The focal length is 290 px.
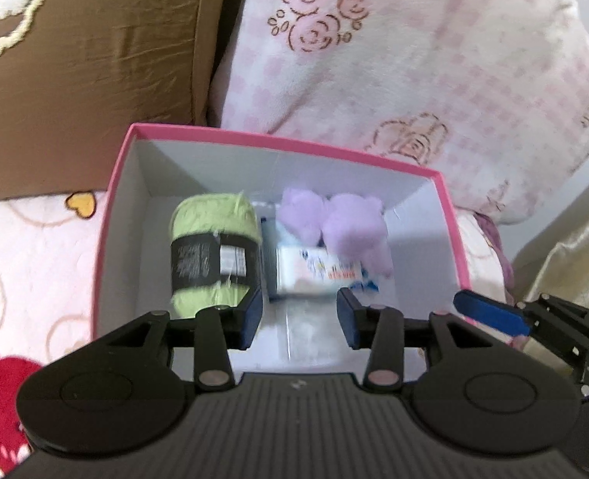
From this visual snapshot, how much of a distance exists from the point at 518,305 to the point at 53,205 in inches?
16.01

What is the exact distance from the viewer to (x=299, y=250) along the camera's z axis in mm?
255

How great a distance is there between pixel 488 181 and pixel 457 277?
194 mm

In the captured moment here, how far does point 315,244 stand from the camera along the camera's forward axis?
257 millimetres

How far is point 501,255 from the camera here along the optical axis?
0.380 meters

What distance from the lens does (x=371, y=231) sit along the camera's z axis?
25.0 cm

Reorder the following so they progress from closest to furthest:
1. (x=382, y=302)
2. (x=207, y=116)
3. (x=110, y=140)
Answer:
(x=110, y=140), (x=207, y=116), (x=382, y=302)

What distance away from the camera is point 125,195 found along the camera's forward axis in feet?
0.602

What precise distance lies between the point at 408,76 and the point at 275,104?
4.57 inches

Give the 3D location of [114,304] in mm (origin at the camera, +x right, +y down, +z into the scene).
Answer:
(-120, 44, 161)

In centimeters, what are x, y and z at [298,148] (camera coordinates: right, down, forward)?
(0.3, -7.1, 21.7)

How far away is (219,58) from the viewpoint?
21.3 centimetres

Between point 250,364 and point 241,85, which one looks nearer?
point 241,85

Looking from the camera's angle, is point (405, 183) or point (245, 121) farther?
point (405, 183)

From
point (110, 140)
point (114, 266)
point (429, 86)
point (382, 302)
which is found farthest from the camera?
point (382, 302)

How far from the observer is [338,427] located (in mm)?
45

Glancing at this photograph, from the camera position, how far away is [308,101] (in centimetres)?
21.9

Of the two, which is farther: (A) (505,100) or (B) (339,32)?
(A) (505,100)

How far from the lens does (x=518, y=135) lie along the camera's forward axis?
10.24 inches

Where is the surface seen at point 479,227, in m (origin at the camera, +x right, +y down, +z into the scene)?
(0.301, -0.017, 0.401)

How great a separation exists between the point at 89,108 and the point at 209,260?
14.7 cm

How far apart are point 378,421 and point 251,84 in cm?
23.3

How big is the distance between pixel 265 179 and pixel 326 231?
0.072 metres
